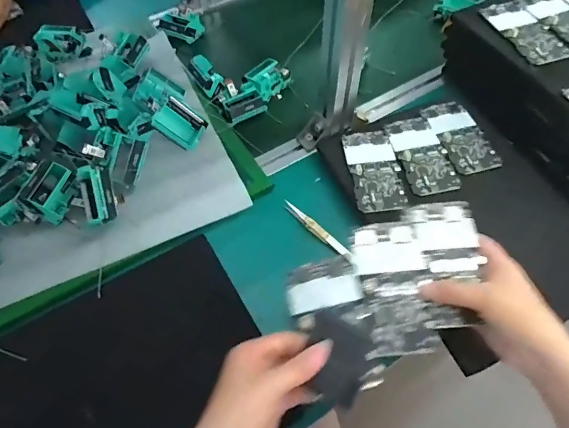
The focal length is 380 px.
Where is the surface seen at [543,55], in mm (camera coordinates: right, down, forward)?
(344, -211, 509)

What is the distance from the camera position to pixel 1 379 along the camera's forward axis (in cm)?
39.0

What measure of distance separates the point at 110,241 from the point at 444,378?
926 mm

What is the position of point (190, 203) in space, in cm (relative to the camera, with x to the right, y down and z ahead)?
(-12.2, -1.3, 50.1)

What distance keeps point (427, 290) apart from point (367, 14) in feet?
1.00

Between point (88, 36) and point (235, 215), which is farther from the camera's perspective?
point (88, 36)

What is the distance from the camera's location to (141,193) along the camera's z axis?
50.1 centimetres

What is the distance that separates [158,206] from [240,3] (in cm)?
52.5

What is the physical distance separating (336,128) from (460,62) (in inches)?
8.79

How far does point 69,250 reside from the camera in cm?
46.1

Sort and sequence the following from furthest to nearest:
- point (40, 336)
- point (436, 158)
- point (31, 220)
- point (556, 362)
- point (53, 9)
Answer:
point (53, 9) > point (436, 158) > point (31, 220) > point (40, 336) > point (556, 362)

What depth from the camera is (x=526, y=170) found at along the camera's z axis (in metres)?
0.57

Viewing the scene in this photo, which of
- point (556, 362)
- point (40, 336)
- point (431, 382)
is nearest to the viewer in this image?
point (556, 362)

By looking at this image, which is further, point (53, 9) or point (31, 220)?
point (53, 9)

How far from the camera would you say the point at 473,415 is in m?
0.79

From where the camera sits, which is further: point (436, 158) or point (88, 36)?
point (88, 36)

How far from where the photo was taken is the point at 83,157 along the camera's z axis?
1.629 ft

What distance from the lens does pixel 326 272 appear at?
0.39 m

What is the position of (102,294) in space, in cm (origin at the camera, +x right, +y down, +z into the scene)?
(-21.1, 9.3, 44.4)

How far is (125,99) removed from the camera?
1.786ft

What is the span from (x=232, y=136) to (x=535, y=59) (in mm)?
425

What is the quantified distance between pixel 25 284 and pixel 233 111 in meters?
0.36

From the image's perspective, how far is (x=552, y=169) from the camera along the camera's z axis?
54.7 centimetres
